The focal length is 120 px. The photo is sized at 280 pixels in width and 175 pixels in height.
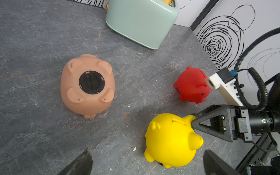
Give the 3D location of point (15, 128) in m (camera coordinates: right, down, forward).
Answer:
(-0.227, 0.070, 0.226)

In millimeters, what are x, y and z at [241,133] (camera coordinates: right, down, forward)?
(198, 84, 214)

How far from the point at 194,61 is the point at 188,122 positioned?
1.441 ft

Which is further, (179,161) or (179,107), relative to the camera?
(179,107)

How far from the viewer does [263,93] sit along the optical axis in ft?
0.654

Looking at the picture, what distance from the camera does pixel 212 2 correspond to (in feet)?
2.251

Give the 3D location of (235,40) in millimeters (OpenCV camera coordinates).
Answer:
(536, -246, 623)

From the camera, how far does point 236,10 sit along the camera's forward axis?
60.6cm

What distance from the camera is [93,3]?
511 millimetres

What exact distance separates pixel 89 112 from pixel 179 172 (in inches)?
10.66

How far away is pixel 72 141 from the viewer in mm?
249

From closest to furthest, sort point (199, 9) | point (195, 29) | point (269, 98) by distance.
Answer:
point (269, 98) < point (199, 9) < point (195, 29)

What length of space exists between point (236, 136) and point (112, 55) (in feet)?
1.266

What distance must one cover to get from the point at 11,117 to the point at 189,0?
83.7cm

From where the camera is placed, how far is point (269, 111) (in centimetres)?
22.3

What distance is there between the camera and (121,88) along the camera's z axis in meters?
0.353

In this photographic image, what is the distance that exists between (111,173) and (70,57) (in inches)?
11.52

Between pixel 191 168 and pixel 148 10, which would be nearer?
pixel 191 168

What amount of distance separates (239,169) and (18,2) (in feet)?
2.784

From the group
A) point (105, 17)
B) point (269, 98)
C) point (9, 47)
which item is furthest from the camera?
point (105, 17)

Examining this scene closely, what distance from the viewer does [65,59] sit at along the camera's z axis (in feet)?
1.076

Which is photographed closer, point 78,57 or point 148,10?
point 78,57

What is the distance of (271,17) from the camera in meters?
0.497
